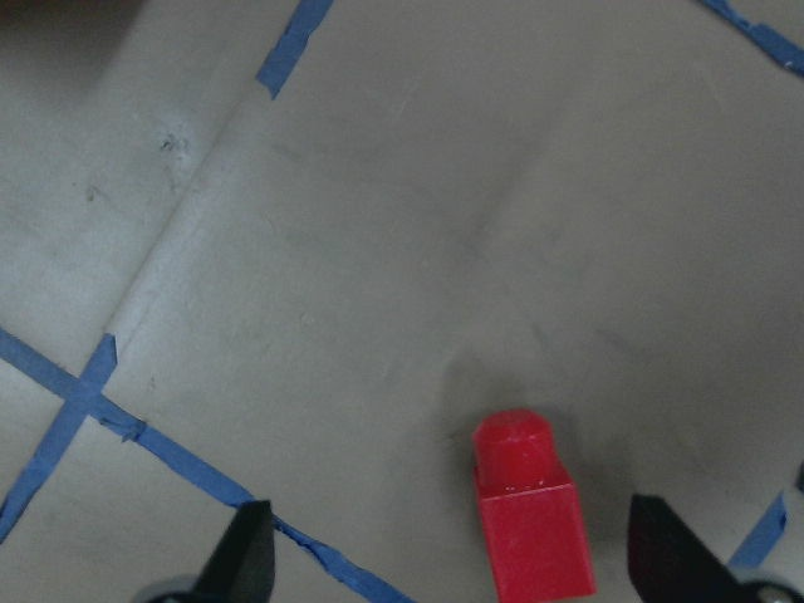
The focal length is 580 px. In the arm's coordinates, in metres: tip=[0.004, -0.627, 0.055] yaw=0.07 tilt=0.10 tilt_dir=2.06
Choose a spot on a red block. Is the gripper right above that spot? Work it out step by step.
Red block: at (537, 545)
Going straight down, the gripper lands at: (443, 454)
Offset right in the picture ≈ 0.029 m
Offset up in the picture ≈ -0.020 m
Picture right, in the arm's axes = (cos(yaw), sin(yaw)) = (cos(0.07), sin(0.07)) = (0.998, 0.070)
Picture up, in the arm's axes = (-sin(yaw), cos(yaw)) = (-0.070, 0.998)
Move = offset right · picture right + offset up · picture up = 0.029 · (0.998, 0.070) + (-0.020) · (-0.070, 0.998) = (0.030, -0.018) m
Target = tip + move = (0.004, -0.627) + (0.030, -0.018) = (0.034, -0.645) m
Distance to move = √(0.030² + (-0.018)²) = 0.035 m
Lined up (within 0.02 m)? 0.035 ≥ 0.02, so no
